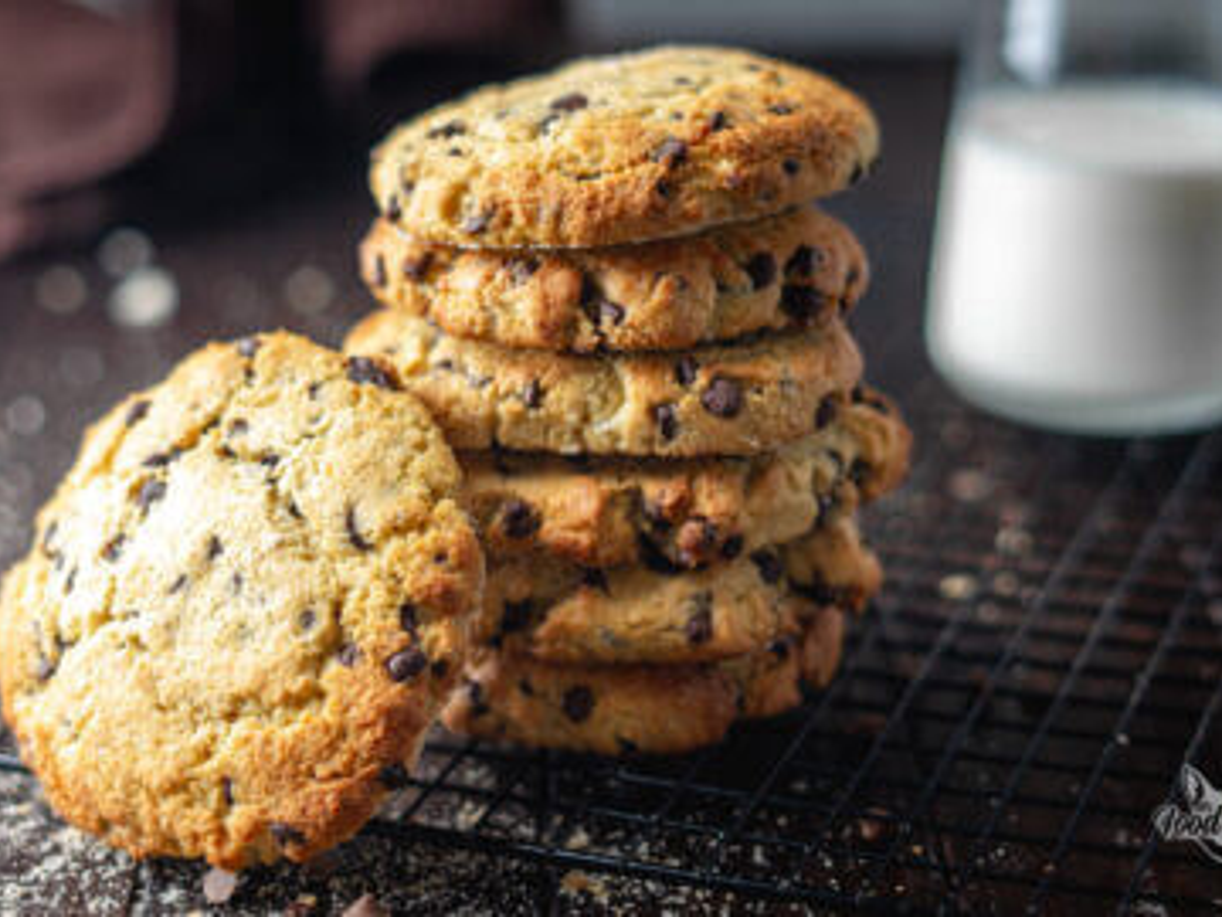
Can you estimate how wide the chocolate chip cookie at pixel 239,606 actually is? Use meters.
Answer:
Somewhere near 0.083 m.
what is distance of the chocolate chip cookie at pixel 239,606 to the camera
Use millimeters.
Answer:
It's about 405 mm away.
